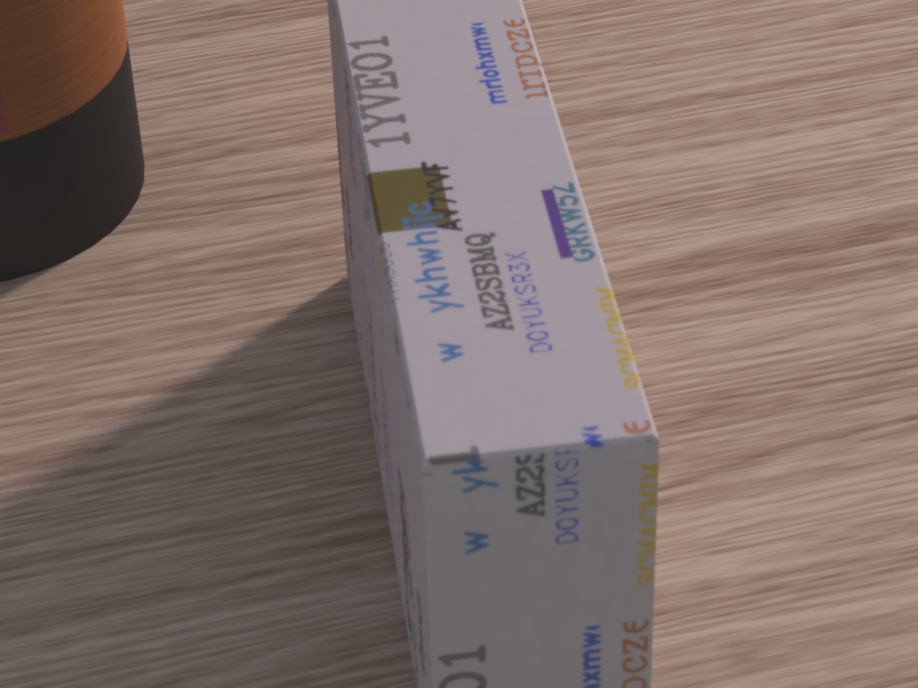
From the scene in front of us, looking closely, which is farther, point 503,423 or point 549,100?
point 549,100

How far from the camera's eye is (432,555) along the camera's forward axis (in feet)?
1.31

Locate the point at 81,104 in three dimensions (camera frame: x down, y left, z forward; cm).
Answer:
(-5.8, 9.1, 56.7)

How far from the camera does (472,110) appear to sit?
1.535 feet

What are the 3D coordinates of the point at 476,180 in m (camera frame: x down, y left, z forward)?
(-0.031, -0.003, 0.449)

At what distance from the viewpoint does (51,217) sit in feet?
1.89

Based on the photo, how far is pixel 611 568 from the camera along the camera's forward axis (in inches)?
16.04

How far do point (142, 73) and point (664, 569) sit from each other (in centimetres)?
23.9

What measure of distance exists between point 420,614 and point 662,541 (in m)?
0.09

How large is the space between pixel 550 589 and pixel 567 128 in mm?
240

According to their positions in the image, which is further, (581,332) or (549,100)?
(549,100)

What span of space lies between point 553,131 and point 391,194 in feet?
0.12

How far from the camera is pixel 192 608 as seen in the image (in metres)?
0.49

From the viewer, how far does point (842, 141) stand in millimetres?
618

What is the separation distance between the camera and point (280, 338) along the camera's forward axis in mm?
560

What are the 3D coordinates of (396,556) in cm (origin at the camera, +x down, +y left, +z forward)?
(4.4, 1.3, 49.2)

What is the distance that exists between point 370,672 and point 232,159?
0.19 m

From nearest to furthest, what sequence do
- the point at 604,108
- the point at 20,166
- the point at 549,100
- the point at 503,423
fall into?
the point at 503,423 → the point at 549,100 → the point at 20,166 → the point at 604,108

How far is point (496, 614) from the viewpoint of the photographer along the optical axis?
16.16 inches

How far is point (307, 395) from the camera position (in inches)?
21.38

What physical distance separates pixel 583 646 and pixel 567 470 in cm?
4.2

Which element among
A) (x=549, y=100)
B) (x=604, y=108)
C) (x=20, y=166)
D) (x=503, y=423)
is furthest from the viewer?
(x=604, y=108)

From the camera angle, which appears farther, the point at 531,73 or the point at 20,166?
the point at 20,166
